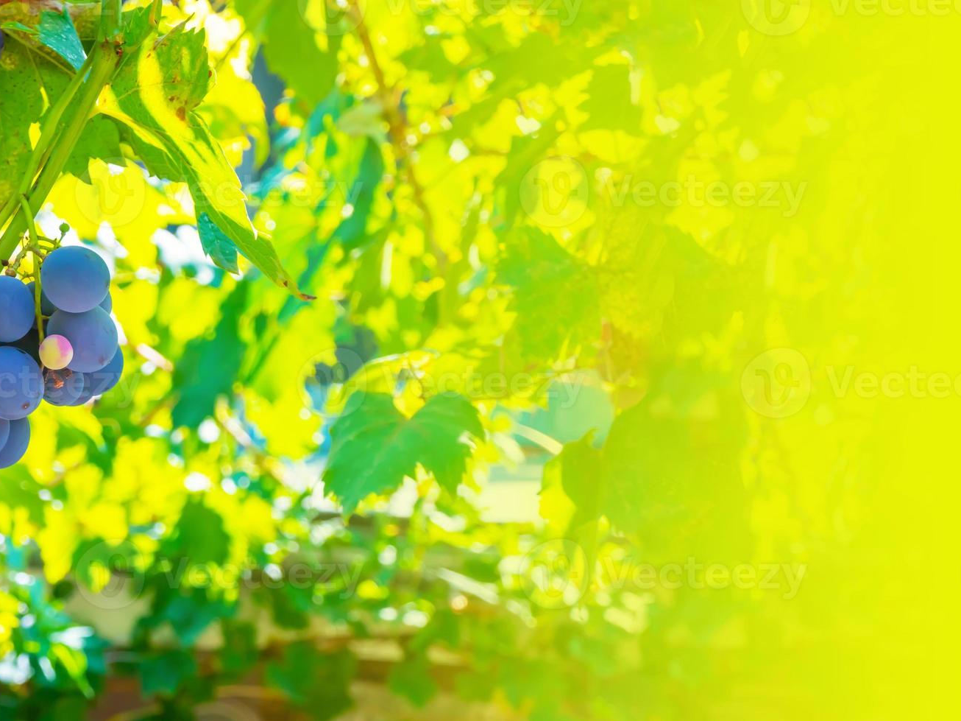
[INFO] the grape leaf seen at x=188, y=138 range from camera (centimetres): 33.6
